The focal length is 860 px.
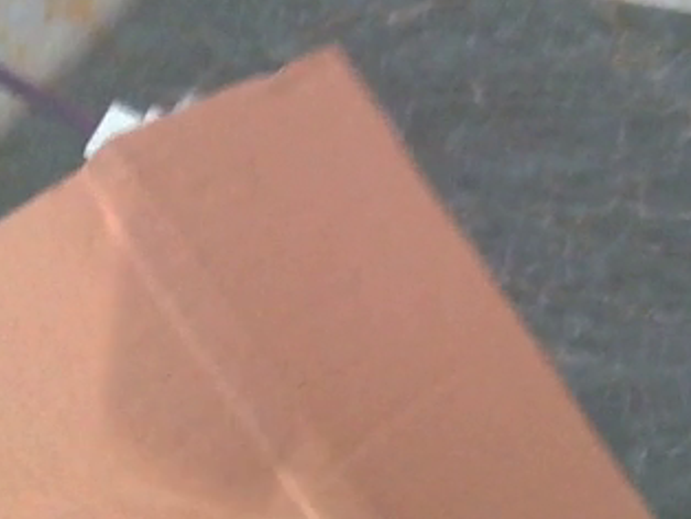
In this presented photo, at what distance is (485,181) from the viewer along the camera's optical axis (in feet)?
1.641

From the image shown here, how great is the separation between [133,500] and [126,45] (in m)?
0.680

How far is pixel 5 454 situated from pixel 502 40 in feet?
1.658

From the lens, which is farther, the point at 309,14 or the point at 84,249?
the point at 309,14

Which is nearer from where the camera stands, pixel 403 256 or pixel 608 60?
pixel 403 256

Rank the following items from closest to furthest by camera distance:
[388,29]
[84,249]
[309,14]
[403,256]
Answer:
1. [84,249]
2. [403,256]
3. [388,29]
4. [309,14]

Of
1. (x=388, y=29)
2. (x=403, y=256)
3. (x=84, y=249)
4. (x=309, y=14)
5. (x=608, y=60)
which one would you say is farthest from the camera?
(x=309, y=14)

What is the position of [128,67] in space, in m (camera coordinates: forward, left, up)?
(0.721, 0.176, 0.156)

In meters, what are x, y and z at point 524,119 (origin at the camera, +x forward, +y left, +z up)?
(0.518, -0.108, 0.083)

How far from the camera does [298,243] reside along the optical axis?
0.120 m

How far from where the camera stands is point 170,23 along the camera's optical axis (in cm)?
73.6

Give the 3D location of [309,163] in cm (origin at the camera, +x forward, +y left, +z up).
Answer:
(12.5, 0.5, 1.4)

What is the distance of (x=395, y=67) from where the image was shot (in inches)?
23.31

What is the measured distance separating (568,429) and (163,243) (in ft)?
0.234

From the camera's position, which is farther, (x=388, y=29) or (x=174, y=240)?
(x=388, y=29)

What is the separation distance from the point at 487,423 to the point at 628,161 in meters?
0.376

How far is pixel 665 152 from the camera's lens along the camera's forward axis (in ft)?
1.520

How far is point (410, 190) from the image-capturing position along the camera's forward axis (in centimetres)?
13.5

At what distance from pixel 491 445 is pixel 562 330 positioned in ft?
1.013

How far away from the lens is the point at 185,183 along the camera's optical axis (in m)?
0.113

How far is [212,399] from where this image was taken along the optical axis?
0.110 meters

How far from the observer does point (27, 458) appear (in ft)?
0.372

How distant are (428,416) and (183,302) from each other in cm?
3.8
